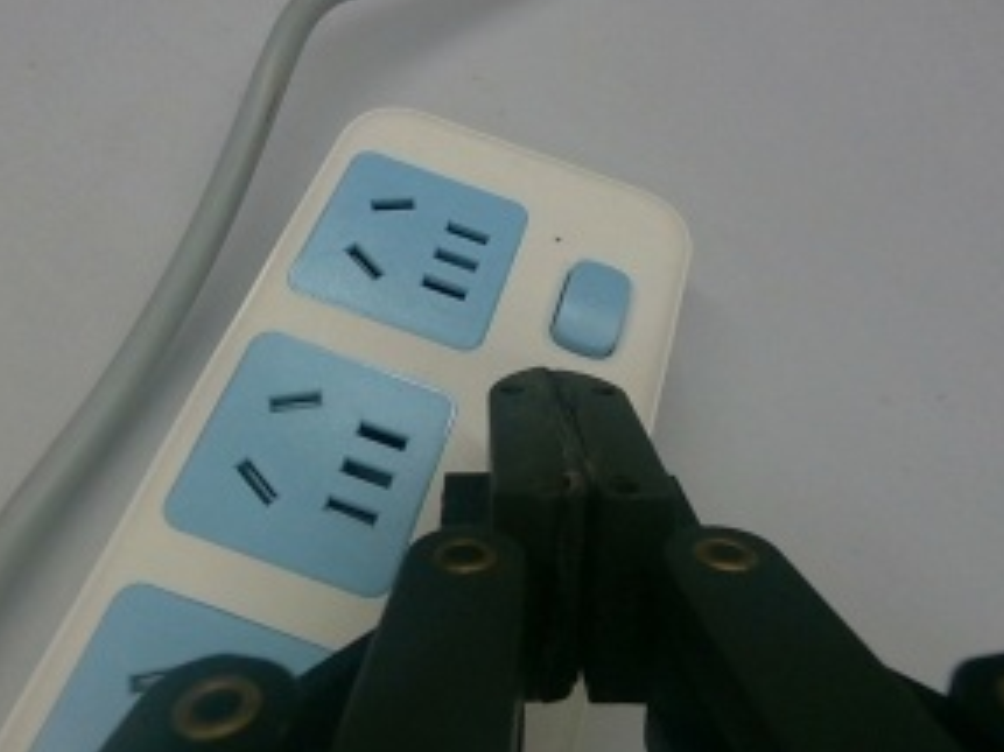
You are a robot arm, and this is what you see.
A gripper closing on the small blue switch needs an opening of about 1.1 centimetres.
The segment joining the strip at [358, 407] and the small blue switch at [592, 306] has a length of 4.4 centimetres.
